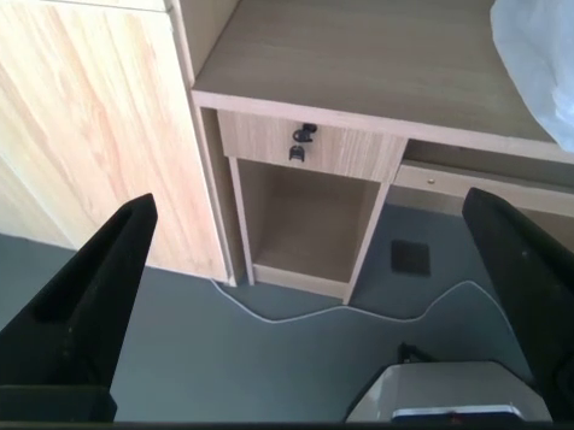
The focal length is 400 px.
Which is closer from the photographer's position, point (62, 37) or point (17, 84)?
point (62, 37)

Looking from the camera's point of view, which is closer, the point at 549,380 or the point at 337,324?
the point at 549,380

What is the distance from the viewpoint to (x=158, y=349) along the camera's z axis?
3.423 ft

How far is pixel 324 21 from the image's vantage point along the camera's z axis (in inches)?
27.15

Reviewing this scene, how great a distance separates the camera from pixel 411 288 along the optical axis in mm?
1166

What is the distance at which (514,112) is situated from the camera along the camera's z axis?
1.857 feet

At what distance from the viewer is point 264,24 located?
68.0 centimetres

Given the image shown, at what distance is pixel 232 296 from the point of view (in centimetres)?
113.9

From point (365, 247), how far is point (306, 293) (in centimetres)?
34.5

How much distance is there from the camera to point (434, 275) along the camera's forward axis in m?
1.191

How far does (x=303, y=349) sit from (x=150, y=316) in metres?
0.439

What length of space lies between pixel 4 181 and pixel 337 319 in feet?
2.961

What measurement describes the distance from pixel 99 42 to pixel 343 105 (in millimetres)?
349

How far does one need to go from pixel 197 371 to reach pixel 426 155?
77.7 cm

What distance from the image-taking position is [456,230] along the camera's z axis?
4.214 ft

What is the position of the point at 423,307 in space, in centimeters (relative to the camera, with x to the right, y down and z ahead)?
(38.6, 26.5, 113.4)

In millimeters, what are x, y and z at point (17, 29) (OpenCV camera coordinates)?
(-381, -263, 543)

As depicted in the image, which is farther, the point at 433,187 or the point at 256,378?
the point at 256,378

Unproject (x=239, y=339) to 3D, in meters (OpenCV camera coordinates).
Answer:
(-0.131, 0.340, 1.068)

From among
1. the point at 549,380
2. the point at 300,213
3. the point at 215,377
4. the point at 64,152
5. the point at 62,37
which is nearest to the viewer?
the point at 549,380

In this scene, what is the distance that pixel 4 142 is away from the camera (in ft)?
2.491

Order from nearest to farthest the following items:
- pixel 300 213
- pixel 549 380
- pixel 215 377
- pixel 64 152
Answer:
pixel 549 380, pixel 64 152, pixel 215 377, pixel 300 213

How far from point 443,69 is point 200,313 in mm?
853
